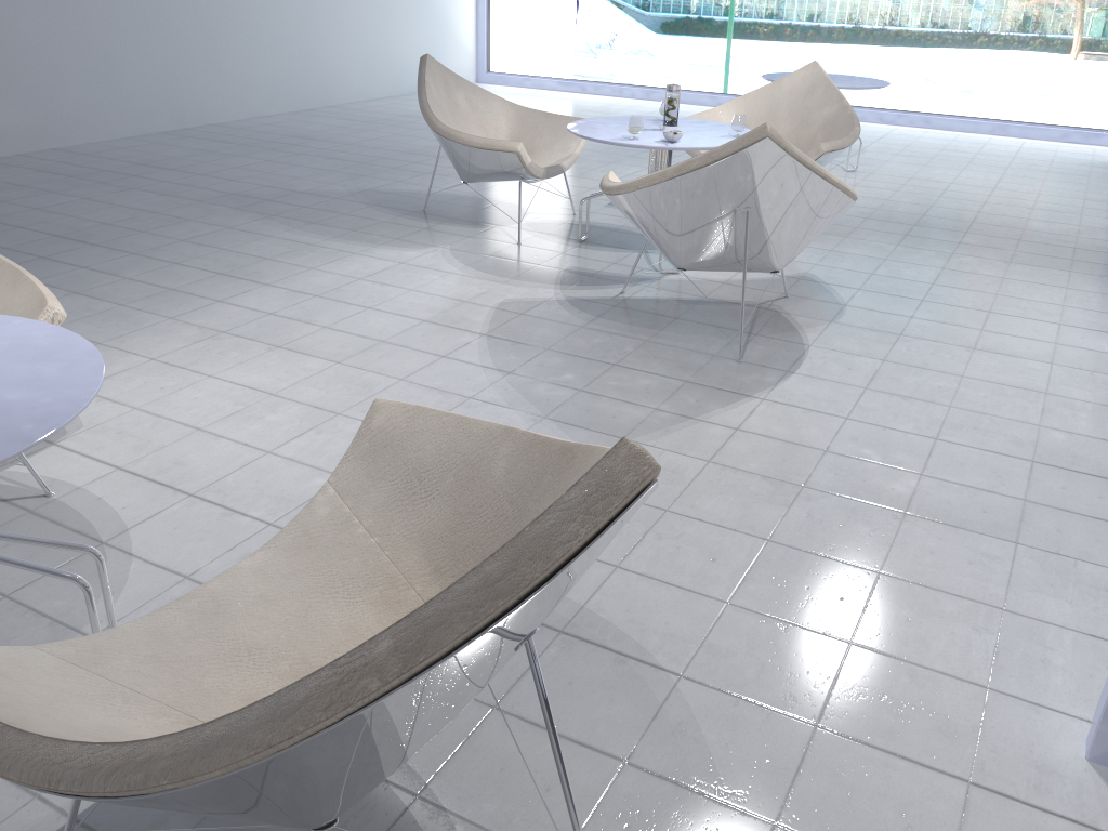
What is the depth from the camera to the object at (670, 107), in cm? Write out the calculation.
Edge pixels: (672, 84), (668, 126)
True size across the line of sight ~ 18.4 cm
Size in the image = sqrt((672 - 668)**2 + (126 - 84)**2) = 42 px
Focal length ~ 960 px
Depth = focal length * true size / size in the image = 960 * 18.4 / 42 = 420.6 cm
